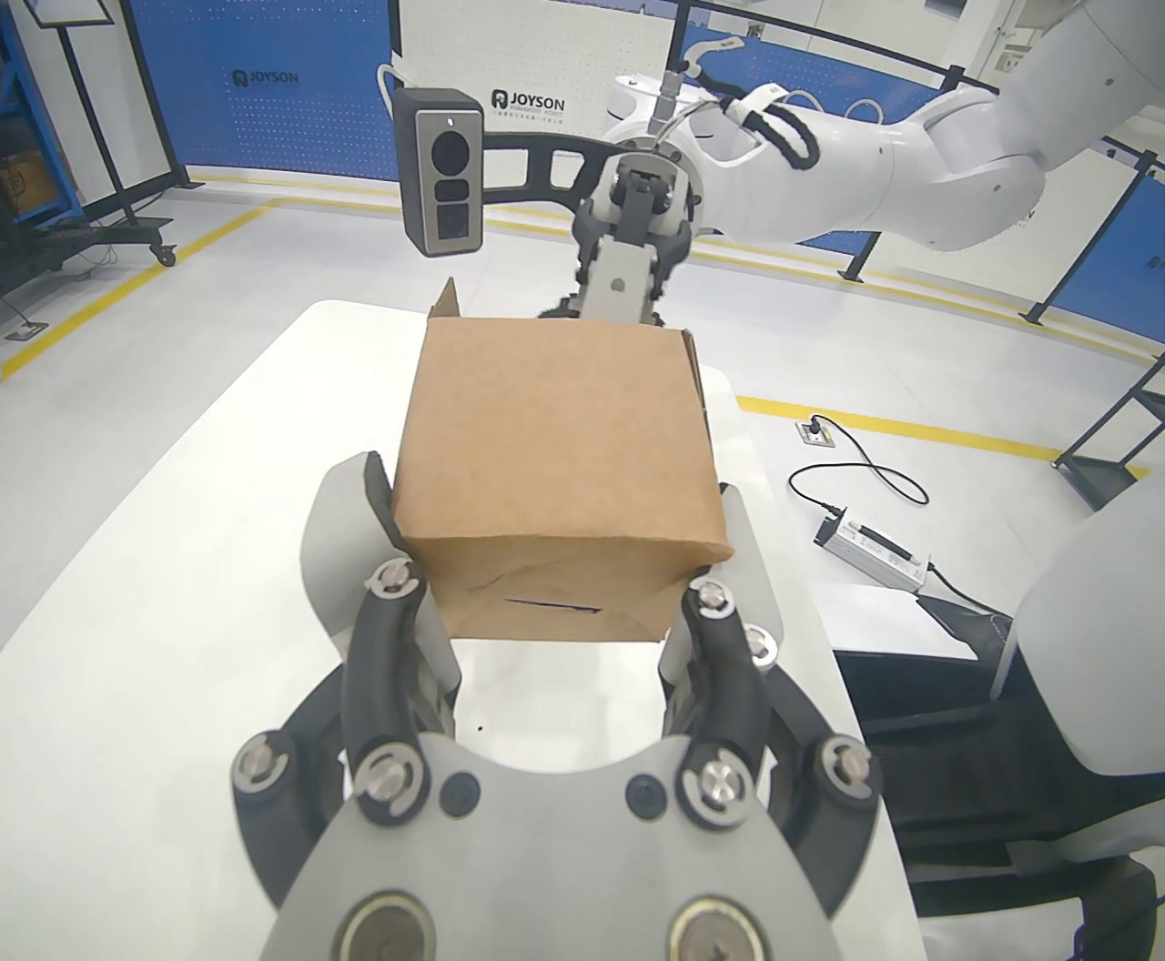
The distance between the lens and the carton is 110mm.
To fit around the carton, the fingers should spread 77mm.
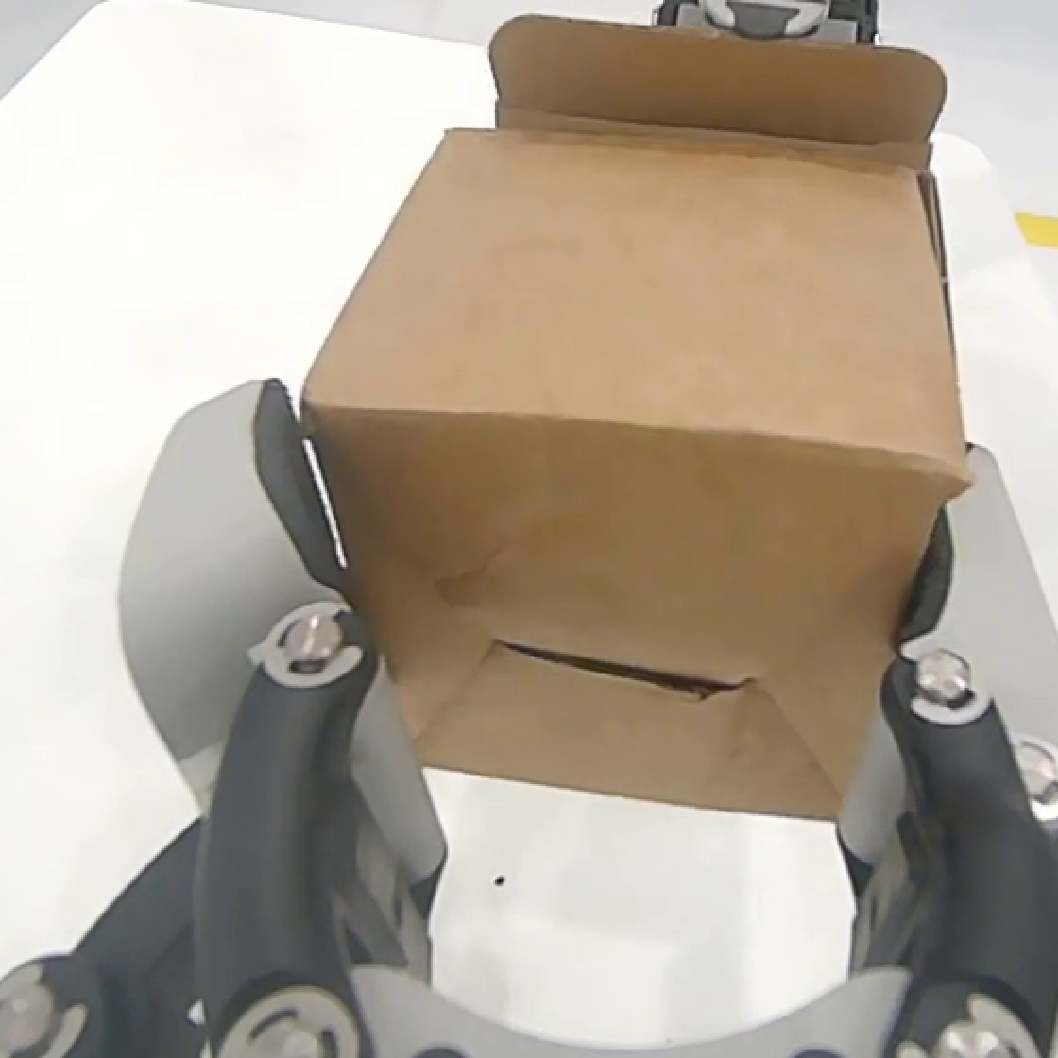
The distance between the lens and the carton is 105mm.
